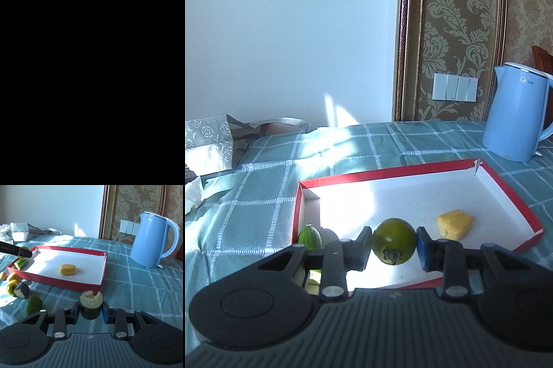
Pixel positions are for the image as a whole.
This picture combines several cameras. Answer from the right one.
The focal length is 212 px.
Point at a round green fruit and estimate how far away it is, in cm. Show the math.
Location: (394, 241)
Endpoints: (392, 265), (395, 217)
Size in pixels = √((395 - 392)² + (265 - 217)²) = 48 px
True size ≈ 3.4 cm
Distance from the camera = focal length × true size / size in pixels = 212 × 3.4 / 48 = 15.0 cm
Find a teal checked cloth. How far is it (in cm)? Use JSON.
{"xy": [373, 144], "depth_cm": 47.2}
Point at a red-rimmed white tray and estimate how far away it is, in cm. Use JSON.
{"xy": [487, 198], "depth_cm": 33.0}
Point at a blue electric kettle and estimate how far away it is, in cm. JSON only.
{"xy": [518, 113], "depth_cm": 41.3}
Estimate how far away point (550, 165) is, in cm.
45.9
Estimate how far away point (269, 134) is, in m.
0.559
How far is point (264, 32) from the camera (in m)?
0.435
